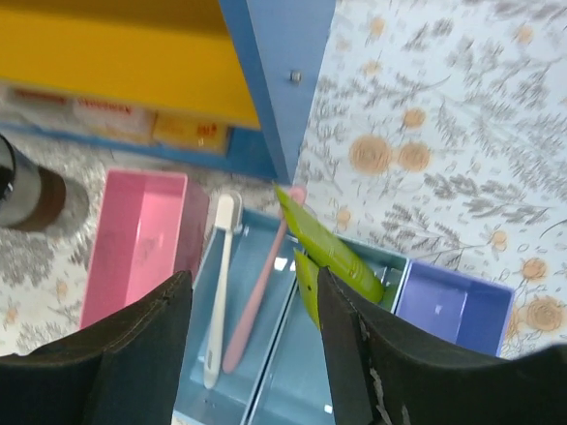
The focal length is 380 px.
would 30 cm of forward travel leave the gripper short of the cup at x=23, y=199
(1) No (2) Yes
(1) No
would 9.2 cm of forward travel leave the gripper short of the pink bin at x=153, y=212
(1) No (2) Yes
(2) Yes
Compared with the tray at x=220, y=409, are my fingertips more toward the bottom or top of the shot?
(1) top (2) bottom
(1) top
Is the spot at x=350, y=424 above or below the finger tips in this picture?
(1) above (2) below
(2) below
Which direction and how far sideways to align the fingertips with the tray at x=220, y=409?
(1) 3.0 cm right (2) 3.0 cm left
(2) 3.0 cm left
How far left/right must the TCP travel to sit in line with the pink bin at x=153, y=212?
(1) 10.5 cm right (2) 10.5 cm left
(2) 10.5 cm left
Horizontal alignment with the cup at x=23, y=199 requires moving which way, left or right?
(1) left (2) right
(1) left
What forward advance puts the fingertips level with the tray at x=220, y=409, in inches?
0.2 in
